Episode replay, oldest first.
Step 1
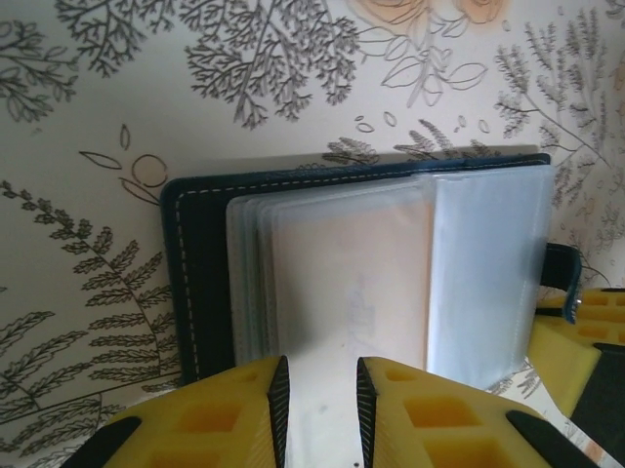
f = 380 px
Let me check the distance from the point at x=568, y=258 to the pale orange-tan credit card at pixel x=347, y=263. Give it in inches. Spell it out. Five inches
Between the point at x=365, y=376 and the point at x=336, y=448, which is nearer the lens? The point at x=365, y=376
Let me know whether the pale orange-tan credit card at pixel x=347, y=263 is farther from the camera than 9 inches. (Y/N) N
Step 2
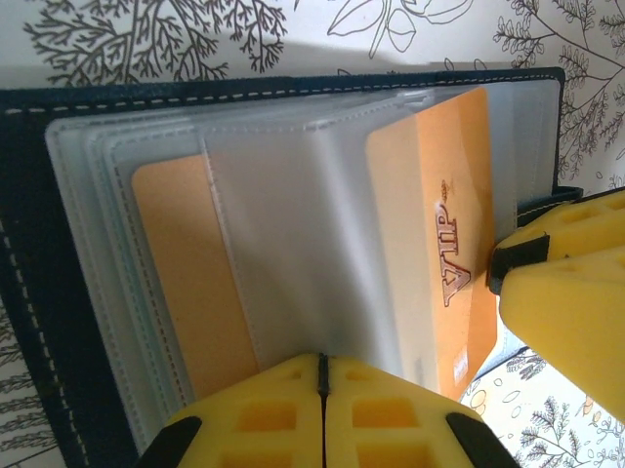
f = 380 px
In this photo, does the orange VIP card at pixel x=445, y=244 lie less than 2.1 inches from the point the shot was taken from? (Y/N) N
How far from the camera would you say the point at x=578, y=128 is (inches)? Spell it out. Six inches
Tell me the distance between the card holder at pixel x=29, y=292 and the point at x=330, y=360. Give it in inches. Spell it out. Two inches
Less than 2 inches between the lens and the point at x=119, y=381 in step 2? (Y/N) N
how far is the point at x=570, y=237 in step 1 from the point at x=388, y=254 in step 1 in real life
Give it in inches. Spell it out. Five inches
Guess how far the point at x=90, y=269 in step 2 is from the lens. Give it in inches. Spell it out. Three inches
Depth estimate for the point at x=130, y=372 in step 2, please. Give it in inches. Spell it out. Three inches
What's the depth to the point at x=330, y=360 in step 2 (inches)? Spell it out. Three inches
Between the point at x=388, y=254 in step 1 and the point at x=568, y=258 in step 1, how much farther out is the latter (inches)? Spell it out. Two inches
